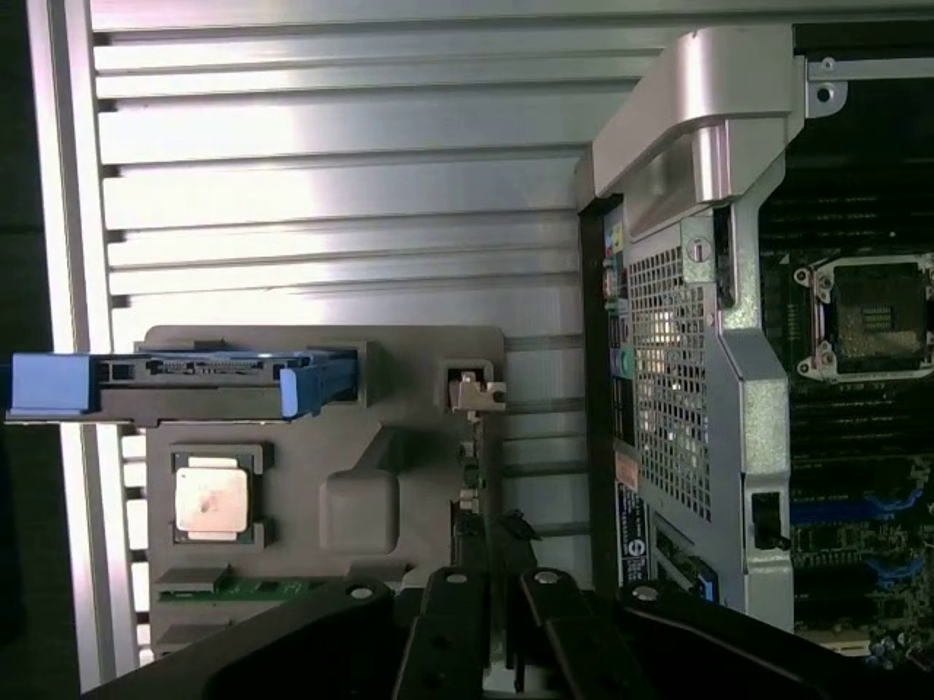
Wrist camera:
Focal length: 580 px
- What distance is the square silver processor chip seen at (212, 495) from the camera at? Tell me briefly.
- Around 13.2 in.
- In the real world, how wide is the square silver processor chip seen at (212, 495)? Tell me briefly.
- Close to 1.7 in.
